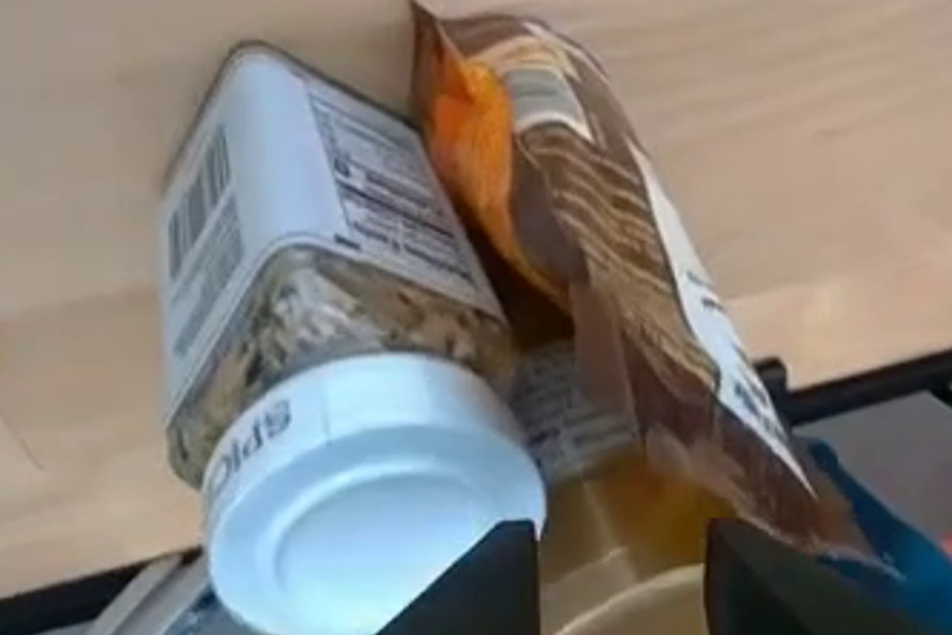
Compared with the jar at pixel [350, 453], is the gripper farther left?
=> No
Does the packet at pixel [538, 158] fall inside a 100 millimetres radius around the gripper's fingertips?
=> Yes
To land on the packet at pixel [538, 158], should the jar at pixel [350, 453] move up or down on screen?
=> Up
